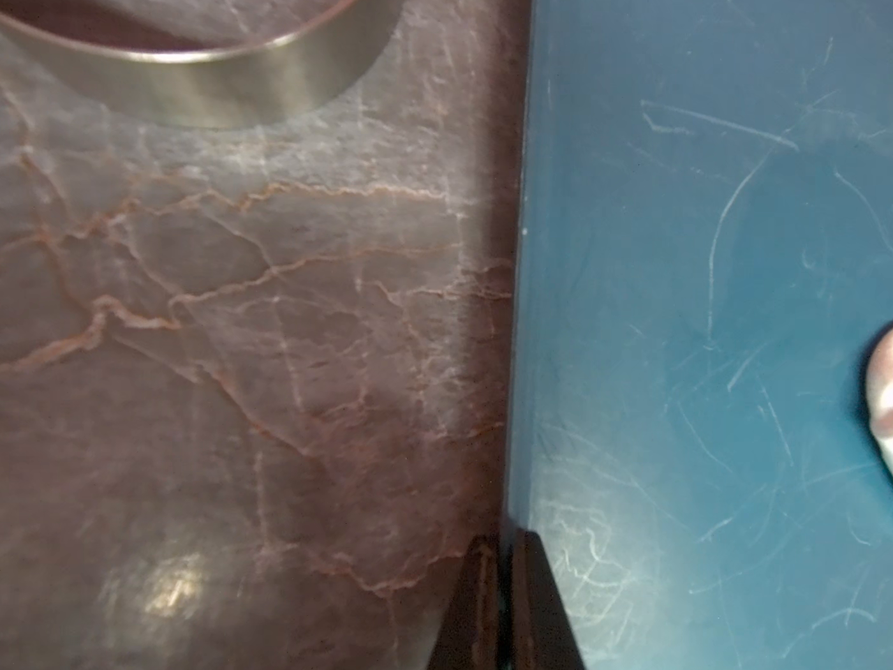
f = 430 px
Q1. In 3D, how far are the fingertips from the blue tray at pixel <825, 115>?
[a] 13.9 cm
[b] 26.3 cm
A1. a

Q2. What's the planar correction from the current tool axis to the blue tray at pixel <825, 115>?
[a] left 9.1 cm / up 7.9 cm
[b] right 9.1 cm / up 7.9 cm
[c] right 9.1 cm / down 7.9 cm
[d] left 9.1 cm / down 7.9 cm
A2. b

